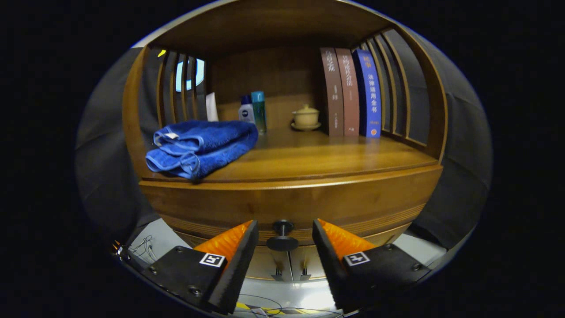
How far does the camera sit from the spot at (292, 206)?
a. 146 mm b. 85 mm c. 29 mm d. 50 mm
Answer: a
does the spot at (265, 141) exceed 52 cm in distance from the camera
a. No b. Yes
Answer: a
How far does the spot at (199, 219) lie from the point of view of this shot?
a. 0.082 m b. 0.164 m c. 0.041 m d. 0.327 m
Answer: b
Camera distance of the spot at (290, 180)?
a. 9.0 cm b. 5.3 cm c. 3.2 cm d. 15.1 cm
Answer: d
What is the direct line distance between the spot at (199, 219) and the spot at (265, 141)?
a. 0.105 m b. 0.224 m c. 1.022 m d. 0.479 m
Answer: b
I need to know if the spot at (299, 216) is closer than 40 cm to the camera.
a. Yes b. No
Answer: a
